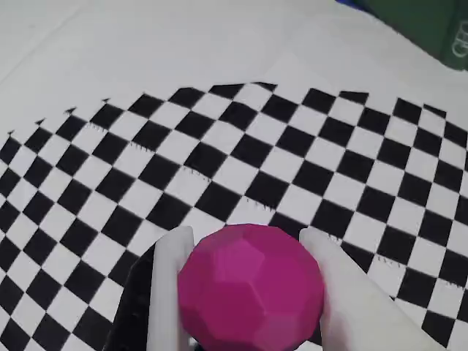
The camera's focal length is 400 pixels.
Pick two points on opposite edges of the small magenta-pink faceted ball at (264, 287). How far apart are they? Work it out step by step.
Physical span ≈ 3.2 cm
Edge pixels: (178, 287), (323, 287)
Span in pixels = 323 − 178 = 145 px
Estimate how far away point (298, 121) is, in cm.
25.6
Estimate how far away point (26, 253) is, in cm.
19.5
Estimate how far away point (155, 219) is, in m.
0.21
